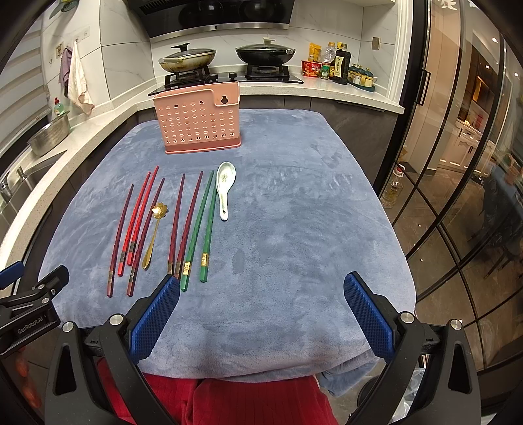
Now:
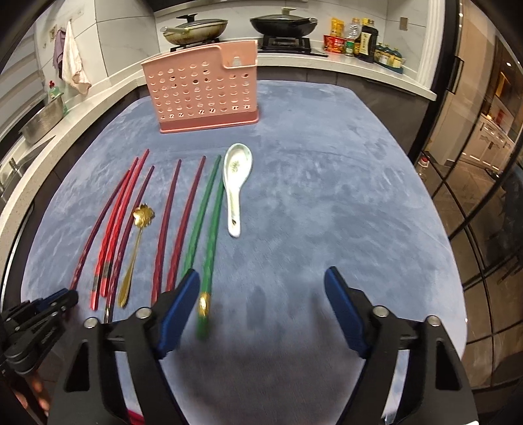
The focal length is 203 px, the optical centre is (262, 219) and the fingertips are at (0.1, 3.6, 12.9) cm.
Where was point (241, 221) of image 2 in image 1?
[229, 211]
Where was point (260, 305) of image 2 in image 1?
[241, 259]
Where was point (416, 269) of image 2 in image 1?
[355, 240]
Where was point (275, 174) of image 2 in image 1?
[252, 182]
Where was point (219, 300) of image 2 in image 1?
[214, 257]
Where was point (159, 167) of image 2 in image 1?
[168, 178]
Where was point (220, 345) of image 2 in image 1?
[215, 284]
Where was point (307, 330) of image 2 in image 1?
[271, 273]
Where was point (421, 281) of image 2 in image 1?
[360, 247]
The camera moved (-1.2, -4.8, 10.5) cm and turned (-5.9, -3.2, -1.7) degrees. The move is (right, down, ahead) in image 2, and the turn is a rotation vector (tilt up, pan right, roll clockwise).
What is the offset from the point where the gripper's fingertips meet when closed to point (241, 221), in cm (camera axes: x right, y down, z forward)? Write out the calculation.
Match in image 1: (229, 211)
Lens distortion: small
Corrected for the turn = (229, 211) rotated by (5.9, 3.2, 1.7) degrees = (241, 189)
Disparity in y = 189 − 221 = -32 px
Pixels from centre = 189 − 219 = -30 px
Depth = (focal length × move down − pixels from centre × move ahead) / disparity = (203 × (-4.8) − (-30) × 10.5) / (-32) = (-974.4 − (-315)) / (-32) = -659.4 / (-32) = 20.6 cm
Right of the camera = (x − centre x) × depth / focal length = (241 − 262) × 20.6 / 203 = -2.1 cm
Down from the camera = (y − centre y) × depth / focal length = (221 − 219) × 20.6 / 203 = 0.2 cm
Offset = (right, down, depth) − fingertips = (-2.1, 0.2, 20.6) − (0.1, 3.6, 12.9) = (-2.2, -3.4, 7.7) cm
Would closing now pinch that exact spot? no
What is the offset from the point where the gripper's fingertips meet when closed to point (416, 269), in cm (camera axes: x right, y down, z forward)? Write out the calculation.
Match in image 1: (355, 240)
Lens distortion: too large to triangulate
Depth ≈ 16.6 cm
Right of the camera ≈ 16.4 cm
Down from the camera ≈ 5.4 cm
Offset = (right, down, depth) − fingertips = (16.4, 5.4, 16.6) − (0.1, 3.6, 12.9) = (16.3, 1.8, 3.7) cm
Would closing now pinch that exact spot? no
